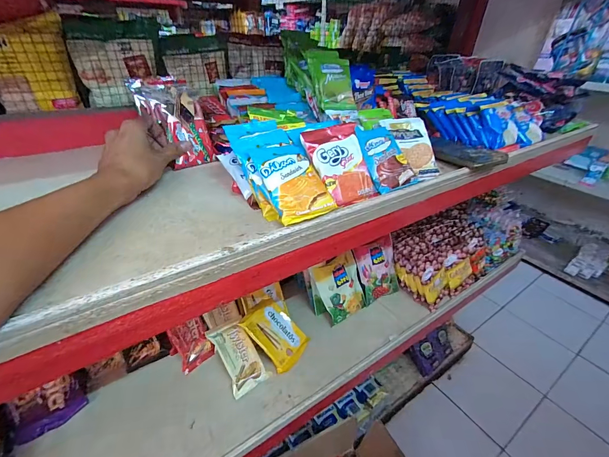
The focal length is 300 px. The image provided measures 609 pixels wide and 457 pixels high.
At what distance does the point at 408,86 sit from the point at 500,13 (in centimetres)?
46.5

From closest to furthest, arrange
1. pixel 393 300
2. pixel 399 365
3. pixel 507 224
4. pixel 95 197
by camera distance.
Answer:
pixel 95 197 < pixel 393 300 < pixel 507 224 < pixel 399 365

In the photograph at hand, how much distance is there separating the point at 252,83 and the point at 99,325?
1.680 ft

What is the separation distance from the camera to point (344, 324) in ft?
2.315

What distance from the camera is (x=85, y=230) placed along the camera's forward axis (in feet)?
0.895

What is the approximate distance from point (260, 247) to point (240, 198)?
108mm

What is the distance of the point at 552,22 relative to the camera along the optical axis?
2.464 feet

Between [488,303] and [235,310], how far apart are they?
1271mm

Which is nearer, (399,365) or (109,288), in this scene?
(109,288)

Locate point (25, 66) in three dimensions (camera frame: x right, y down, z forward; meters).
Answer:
(-0.407, -0.236, 0.442)

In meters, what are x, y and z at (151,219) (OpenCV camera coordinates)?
(-0.167, -0.010, 0.332)

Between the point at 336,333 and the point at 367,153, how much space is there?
0.435m

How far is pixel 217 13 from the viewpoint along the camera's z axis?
1.619 metres

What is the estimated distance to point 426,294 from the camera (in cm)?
72.9

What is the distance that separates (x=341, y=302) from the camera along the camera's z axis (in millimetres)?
691

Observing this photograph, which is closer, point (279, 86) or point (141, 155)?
point (141, 155)

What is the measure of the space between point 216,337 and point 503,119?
0.674 m

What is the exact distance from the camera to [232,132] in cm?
38.1

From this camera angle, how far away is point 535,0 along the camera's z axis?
794mm

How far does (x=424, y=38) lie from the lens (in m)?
0.864

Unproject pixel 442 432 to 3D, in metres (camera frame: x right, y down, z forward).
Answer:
(0.499, 0.741, 1.099)

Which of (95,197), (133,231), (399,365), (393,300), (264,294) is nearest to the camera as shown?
(95,197)

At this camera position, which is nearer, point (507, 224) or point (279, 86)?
point (279, 86)
